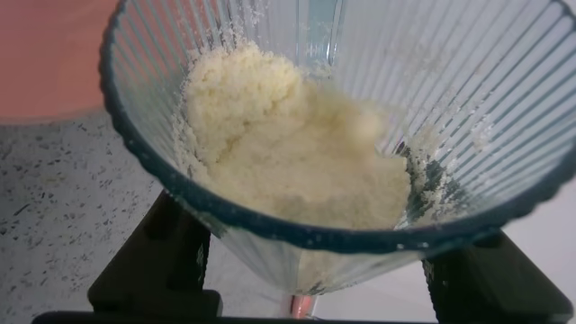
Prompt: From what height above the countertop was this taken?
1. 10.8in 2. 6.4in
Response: 2

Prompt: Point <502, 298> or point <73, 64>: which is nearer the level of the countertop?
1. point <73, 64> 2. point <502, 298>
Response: 1

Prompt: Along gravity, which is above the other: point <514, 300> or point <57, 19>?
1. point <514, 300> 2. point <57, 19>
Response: 1

